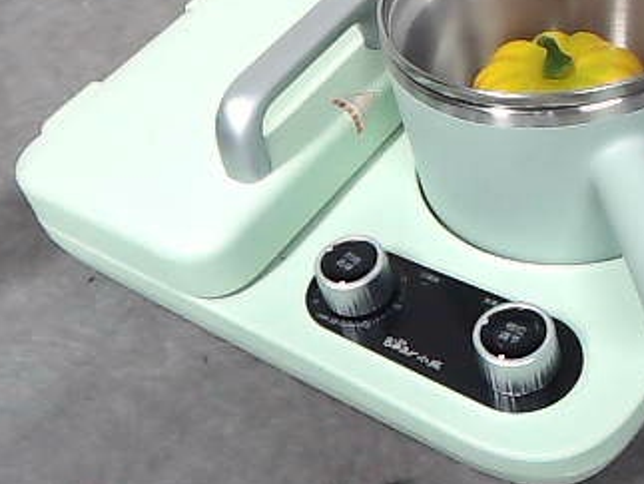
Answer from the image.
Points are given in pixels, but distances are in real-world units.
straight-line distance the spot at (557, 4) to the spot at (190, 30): 22.8 centimetres.
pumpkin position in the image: (561, 64)
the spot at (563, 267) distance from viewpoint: 39.3 centimetres.
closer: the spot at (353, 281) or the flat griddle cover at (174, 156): The spot at (353, 281).
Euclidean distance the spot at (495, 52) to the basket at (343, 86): Not in view.
